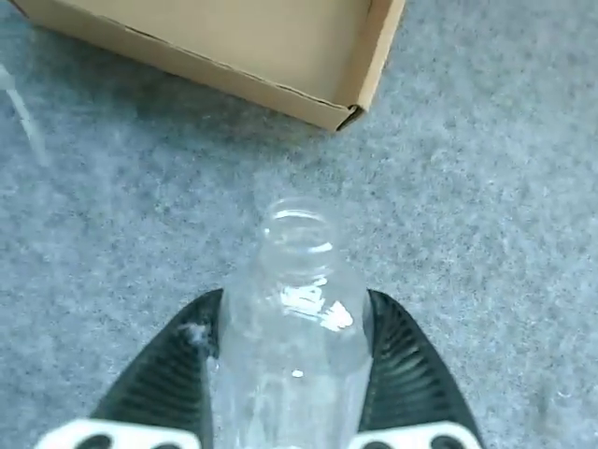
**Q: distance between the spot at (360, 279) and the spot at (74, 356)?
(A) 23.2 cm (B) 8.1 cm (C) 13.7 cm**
C

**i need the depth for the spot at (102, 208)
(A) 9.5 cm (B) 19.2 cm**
B

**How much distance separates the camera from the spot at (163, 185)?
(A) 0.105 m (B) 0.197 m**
B

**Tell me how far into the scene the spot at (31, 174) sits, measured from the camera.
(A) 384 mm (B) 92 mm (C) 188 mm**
C

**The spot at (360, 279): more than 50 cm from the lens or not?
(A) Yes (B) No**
B

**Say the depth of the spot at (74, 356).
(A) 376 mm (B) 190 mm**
B

